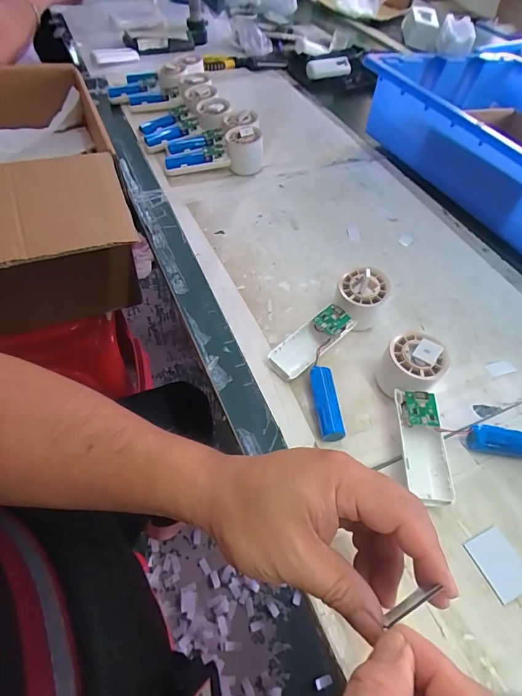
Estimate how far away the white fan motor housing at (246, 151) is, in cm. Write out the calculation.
Endpoints: (243, 126), (243, 176)
Actual size ≈ 8.0 cm
Size in the image = 176 - 126 = 50 px
Focal length ≈ 390 px
Distance = focal length * actual size / size in the image = 390 * 8.0 / 50 = 62.4 cm
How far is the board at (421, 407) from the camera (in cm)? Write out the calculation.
Endpoints: (404, 409), (437, 409)
Actual size ≈ 2.9 cm
Size in the image = 437 - 404 = 33 px
Distance = focal length * actual size / size in the image = 390 * 2.9 / 33 = 34.3 cm
